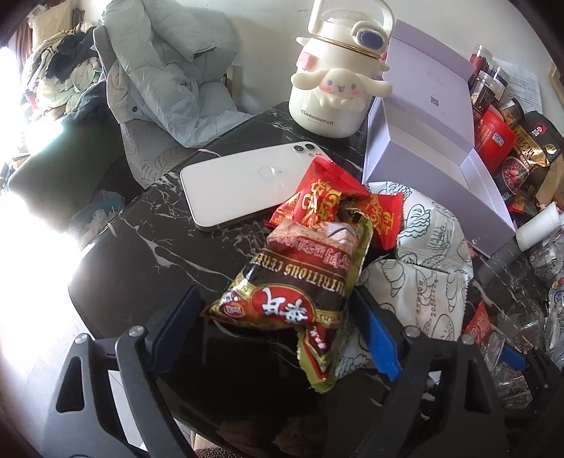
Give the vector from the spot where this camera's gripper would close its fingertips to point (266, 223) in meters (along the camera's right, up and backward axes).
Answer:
(-0.007, 0.037, -0.030)

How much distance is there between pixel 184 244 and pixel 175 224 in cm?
1.9

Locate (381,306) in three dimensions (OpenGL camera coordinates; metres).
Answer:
(0.058, -0.044, -0.102)

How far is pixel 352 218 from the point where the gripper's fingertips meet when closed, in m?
0.064

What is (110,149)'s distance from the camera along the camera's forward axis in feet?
2.109

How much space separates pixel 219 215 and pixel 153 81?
0.536 m

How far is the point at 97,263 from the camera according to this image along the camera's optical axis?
12.2 cm

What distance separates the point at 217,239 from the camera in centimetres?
15.1

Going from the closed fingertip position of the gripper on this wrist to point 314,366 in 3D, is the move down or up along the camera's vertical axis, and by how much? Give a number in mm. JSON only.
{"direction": "down", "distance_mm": 29}

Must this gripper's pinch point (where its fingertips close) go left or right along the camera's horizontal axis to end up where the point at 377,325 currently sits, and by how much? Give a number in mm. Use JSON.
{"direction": "right", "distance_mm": 43}

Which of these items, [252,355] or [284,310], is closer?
[284,310]

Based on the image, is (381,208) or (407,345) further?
(381,208)

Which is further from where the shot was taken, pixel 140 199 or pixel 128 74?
pixel 128 74

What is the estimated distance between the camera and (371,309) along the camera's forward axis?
8.6 cm

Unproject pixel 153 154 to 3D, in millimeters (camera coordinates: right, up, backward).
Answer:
(-365, 213, -551)

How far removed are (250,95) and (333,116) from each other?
0.734m

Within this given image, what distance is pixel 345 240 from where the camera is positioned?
0.360 feet

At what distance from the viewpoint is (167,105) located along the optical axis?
0.471 metres

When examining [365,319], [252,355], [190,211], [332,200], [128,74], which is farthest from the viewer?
[128,74]

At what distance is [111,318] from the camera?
0.342 feet

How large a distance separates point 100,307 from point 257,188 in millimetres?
154

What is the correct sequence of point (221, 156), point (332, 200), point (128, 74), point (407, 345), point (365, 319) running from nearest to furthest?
point (407, 345)
point (365, 319)
point (332, 200)
point (221, 156)
point (128, 74)

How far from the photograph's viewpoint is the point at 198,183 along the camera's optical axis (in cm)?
16.7

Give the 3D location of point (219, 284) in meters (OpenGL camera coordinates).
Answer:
(-0.036, -0.037, -0.132)

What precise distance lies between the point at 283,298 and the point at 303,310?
0.010 m

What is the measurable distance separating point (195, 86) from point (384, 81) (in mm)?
663

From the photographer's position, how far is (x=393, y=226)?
0.136m
